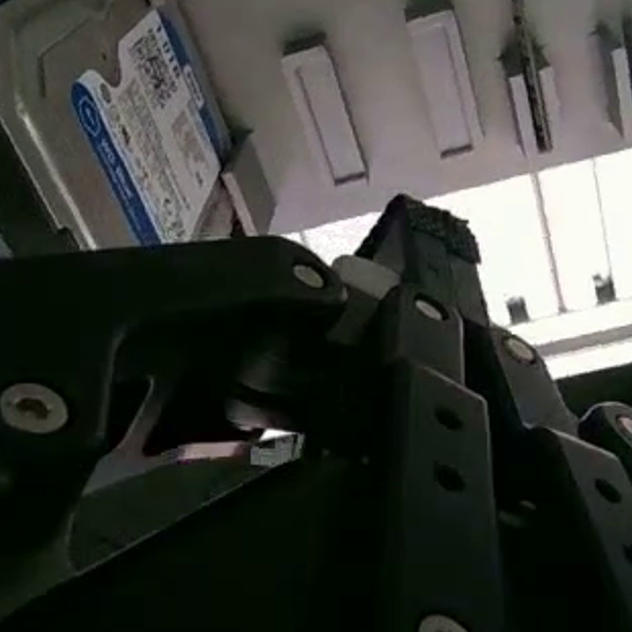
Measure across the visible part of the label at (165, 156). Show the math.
Physical size ~ 5.4 cm
Endpoints: (118, 58), (197, 220)
Size in the image = sqrt((197 - 118)**2 + (220 - 58)**2) = 180 px
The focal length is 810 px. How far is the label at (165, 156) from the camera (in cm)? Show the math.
Depth = focal length * physical size / size in the image = 810 * 5.4 / 180 = 24.3 cm
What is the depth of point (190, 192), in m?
0.255
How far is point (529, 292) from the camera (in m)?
0.362
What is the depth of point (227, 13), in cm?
29.0
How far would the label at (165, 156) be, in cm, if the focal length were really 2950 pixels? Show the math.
Depth = focal length * physical size / size in the image = 2950 * 5.4 / 180 = 88.5 cm
